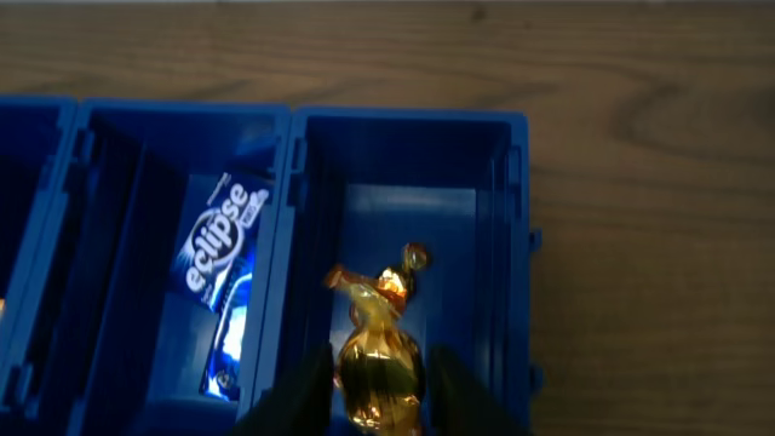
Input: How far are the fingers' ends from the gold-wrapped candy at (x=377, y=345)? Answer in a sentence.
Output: The gold-wrapped candy at (x=377, y=345) sits 13 mm from the gripper's fingertips.
